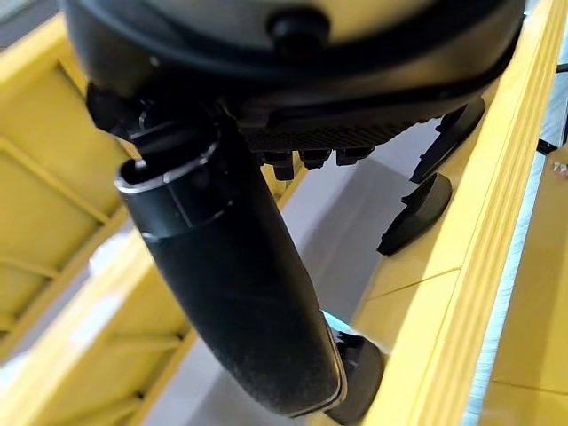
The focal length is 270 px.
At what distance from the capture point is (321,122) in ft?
0.202

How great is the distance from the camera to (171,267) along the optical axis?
6.2cm

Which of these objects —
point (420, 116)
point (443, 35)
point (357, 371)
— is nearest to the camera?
point (443, 35)

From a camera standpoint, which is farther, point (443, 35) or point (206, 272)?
point (206, 272)

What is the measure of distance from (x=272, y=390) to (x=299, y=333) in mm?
21

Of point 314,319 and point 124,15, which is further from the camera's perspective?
point 314,319

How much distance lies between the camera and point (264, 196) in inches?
2.61

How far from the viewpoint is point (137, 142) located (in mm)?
55

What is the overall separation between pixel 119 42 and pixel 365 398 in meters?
0.450

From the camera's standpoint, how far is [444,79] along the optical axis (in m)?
0.052

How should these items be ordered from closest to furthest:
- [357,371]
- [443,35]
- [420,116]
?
1. [443,35]
2. [420,116]
3. [357,371]

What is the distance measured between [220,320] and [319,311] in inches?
1.24

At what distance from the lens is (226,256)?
0.062m

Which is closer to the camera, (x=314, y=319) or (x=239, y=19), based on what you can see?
(x=239, y=19)

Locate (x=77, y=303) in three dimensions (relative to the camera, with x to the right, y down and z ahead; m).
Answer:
(-0.229, 0.092, 0.298)

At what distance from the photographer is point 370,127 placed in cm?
6.7

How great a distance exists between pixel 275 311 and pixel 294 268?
0.48 inches

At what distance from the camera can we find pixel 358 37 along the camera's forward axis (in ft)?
0.146

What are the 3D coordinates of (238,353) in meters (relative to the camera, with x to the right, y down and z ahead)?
(-0.012, 0.036, 0.073)

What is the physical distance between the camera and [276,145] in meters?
0.076

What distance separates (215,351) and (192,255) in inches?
1.20

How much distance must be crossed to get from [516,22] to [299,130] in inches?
1.71

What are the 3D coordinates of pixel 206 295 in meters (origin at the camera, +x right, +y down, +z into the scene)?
(-0.019, 0.018, 0.065)
